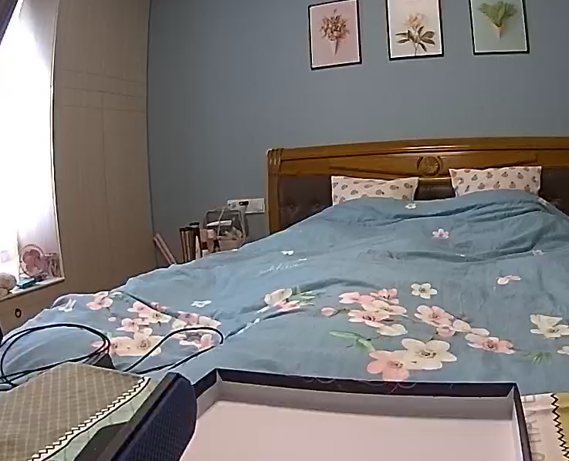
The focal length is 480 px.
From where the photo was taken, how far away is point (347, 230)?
1944mm

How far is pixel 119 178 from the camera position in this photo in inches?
113.54

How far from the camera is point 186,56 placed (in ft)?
9.66

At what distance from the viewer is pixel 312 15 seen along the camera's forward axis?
8.376 ft

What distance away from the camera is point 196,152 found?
2980mm

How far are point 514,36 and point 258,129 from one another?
153.7 centimetres

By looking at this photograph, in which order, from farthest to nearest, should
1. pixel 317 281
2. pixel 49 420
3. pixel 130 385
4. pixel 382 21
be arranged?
pixel 382 21, pixel 317 281, pixel 130 385, pixel 49 420

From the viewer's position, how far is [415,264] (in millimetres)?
1297

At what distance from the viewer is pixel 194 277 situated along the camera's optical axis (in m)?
1.44

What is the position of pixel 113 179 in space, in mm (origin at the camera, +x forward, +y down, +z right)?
(2839, -319, -1082)

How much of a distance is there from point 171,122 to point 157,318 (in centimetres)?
217.3

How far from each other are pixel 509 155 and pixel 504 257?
3.030ft

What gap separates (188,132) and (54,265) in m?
1.18

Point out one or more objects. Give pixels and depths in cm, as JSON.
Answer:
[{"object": "shallow dark-blue box", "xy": [359, 452], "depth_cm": 35.0}]

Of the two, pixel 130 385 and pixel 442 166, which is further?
pixel 442 166

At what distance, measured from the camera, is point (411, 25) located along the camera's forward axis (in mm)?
2323

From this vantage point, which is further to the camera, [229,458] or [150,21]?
[150,21]

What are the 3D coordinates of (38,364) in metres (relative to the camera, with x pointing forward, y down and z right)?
(0.858, 0.262, -0.520)
